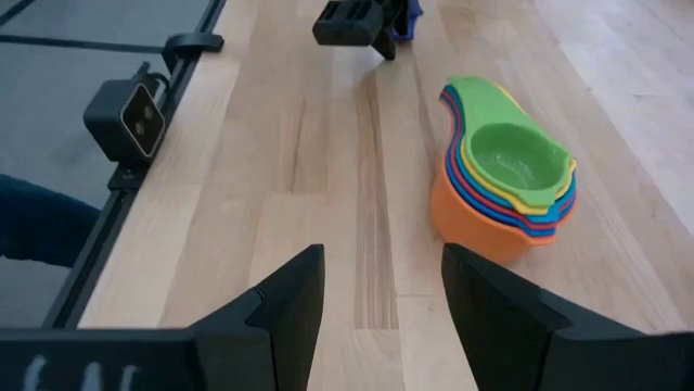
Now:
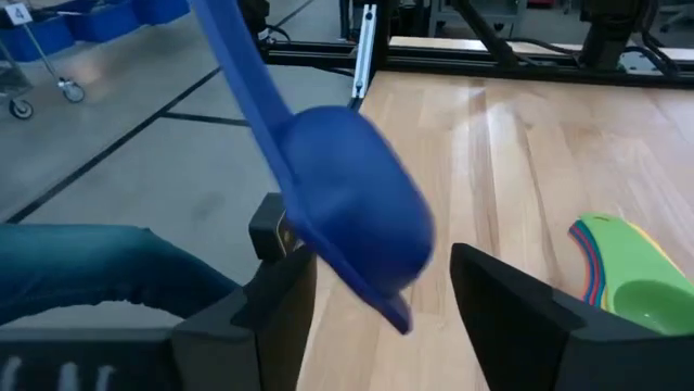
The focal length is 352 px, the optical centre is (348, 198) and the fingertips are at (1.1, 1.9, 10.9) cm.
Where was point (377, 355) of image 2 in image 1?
[258, 236]
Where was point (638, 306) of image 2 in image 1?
[491, 149]
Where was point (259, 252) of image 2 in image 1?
[108, 151]
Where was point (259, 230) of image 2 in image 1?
[99, 122]
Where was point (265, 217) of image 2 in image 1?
[103, 105]
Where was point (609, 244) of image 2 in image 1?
[471, 99]
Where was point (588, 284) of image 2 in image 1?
[451, 136]
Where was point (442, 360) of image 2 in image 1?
[325, 231]
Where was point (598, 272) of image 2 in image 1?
[460, 124]
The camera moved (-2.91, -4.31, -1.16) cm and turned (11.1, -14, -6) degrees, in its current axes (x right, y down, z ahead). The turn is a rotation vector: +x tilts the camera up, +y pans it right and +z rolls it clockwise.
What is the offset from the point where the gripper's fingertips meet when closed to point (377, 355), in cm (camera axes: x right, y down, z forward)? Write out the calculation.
Match in image 1: (258, 236)
Lens distortion: small
Without the rotation = (258, 236) rotated by (-11.1, 14, 6) degrees = (337, 300)
Disparity in y = 300 - 355 = -55 px
Pixels from centre = 300 - 198 = 102 px
Depth = (focal length * move down - pixels from centre * move ahead) / disparity = (352 * (-4.31) - 102 * (-1.16)) / (-55) = (-1517.12 - (-118.32)) / (-55) = -1398.8 / (-55) = 25.4 cm
Right of the camera = (x - centre x) * depth / focal length = (377 - 348) * 25.4 / 352 = 2.1 cm
Down from the camera = (y - centre y) * depth / focal length = (355 - 198) * 25.4 / 352 = 11.3 cm
Offset = (right, down, depth) - fingertips = (2.1, 11.3, 25.4) - (1.1, 1.9, 10.9) = (1.0, 9.4, 14.5) cm
Would the fingertips close on that exact spot? no
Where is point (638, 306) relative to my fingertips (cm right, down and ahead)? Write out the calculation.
Match in image 1: (491, 149)
Lens distortion: small
Without the rotation = (491, 149) rotated by (-11.1, 14, 6) degrees = (605, 238)
Disparity in y = 238 - 306 = -68 px
Pixels from centre = 238 - 198 = 40 px
Depth = (focal length * move down - pixels from centre * move ahead) / disparity = (352 * (-4.31) - 40 * (-1.16)) / (-68) = (-1517.12 - (-46.4)) / (-68) = -1470.72 / (-68) = 21.6 cm
Right of the camera ~ 18.0 cm
Down from the camera ~ 6.7 cm
Offset = (right, down, depth) - fingertips = (18.0, 6.7, 21.6) - (1.1, 1.9, 10.9) = (16.9, 4.8, 10.7) cm
Would the fingertips close on that exact spot? no
